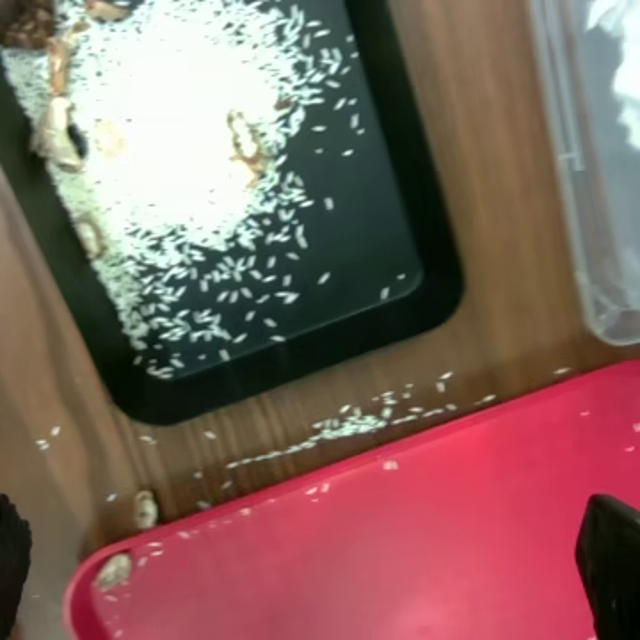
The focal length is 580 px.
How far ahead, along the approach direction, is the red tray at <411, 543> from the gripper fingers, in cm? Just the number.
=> 20.1
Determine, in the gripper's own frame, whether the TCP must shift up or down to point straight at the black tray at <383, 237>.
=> down
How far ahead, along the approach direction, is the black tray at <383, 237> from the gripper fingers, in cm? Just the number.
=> 23.6
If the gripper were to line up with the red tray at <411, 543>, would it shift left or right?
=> right
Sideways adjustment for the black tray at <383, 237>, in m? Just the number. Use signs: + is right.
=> 0.044
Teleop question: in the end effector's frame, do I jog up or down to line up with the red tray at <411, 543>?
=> down
